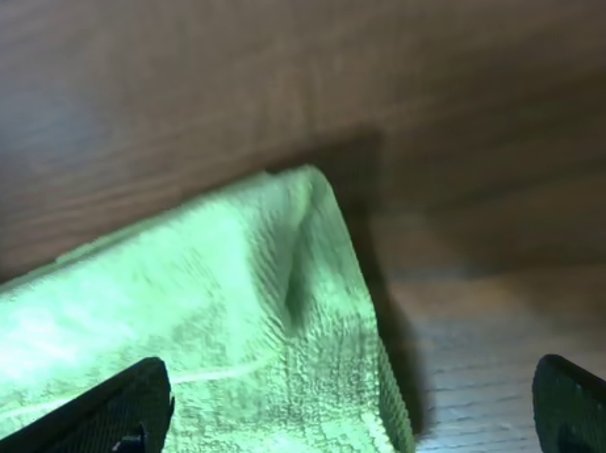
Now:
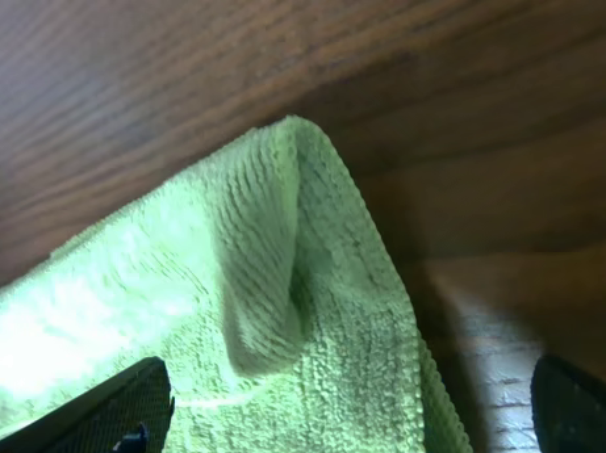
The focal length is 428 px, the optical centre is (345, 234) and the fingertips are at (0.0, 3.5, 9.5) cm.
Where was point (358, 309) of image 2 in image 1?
[334, 312]
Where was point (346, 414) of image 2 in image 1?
[322, 388]
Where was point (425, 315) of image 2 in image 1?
[382, 321]
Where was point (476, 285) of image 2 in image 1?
[420, 300]
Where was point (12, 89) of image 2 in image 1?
[32, 113]
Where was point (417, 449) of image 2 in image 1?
[374, 409]
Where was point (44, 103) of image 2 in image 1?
[66, 128]
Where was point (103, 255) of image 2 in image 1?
[135, 255]
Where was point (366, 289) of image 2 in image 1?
[342, 298]
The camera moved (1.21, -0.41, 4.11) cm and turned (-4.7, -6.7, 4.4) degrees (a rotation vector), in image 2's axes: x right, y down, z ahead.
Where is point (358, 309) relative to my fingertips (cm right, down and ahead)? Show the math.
Match in image 1: (334, 312)
Lens distortion: small
With the camera's turn undone = (334, 312) rotated by (4.7, 6.7, -4.4) degrees = (389, 275)
Parallax in y = 275 - 309 = -34 px
Pixels from centre = 275 - 234 = 41 px
Depth = (focal length · move down - pixels from centre · move ahead) / parallax = (428 · (-0.41) - 41 · 4.11) / (-34) = (-175.48 - 168.51) / (-34) = -343.99 / (-34) = 10.1 cm
Right of the camera = (x - centre x) · depth / focal length = (358 - 345) · 10.1 / 428 = 0.3 cm
Down from the camera = (y - centre y) · depth / focal length = (309 - 234) · 10.1 / 428 = 1.8 cm
Offset = (right, down, depth) - fingertips = (0.3, 1.8, 10.1) - (0.0, 3.5, 9.5) = (0.3, -1.7, 0.6) cm
Between the fingers? maybe
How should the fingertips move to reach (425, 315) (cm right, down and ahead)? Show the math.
Match in image 1: (382, 321)
Lens distortion: small
With the camera's turn undone = (382, 321) rotated by (4.7, 6.7, -4.4) degrees = (438, 281)
Parallax in y = 281 - 315 = -34 px
Pixels from centre = 281 - 234 = 47 px
Depth = (focal length · move down - pixels from centre · move ahead) / parallax = (428 · (-0.41) - 47 · 4.11) / (-34) = (-175.48 - 193.17) / (-34) = -368.65 / (-34) = 10.8 cm
Right of the camera = (x - centre x) · depth / focal length = (425 - 345) · 10.8 / 428 = 2.0 cm
Down from the camera = (y - centre y) · depth / focal length = (315 - 234) · 10.8 / 428 = 2.0 cm
Offset = (right, down, depth) - fingertips = (2.0, 2.0, 10.8) - (0.0, 3.5, 9.5) = (2.0, -1.5, 1.3) cm
Between the fingers? no
